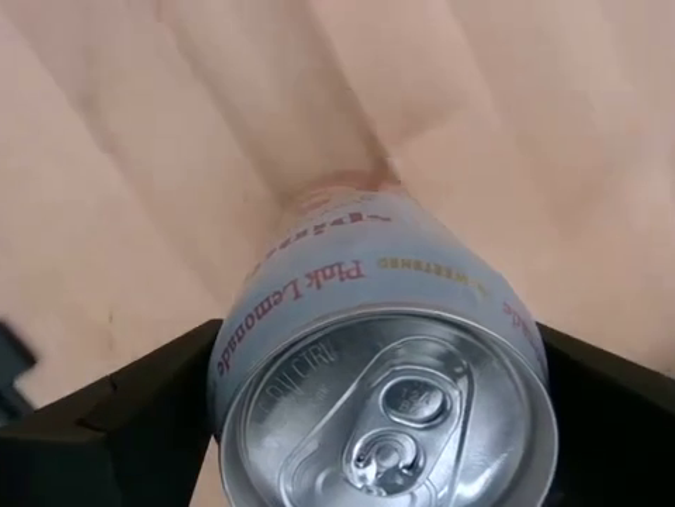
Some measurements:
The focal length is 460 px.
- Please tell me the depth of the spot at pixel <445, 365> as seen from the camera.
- 7.6 cm from the camera.
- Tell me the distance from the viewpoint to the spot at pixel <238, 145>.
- I'd say 17.0 cm.
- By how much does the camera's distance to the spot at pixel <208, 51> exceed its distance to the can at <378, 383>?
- Something like 8.5 cm.
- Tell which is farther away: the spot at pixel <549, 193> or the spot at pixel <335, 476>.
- The spot at pixel <549, 193>, by depth.
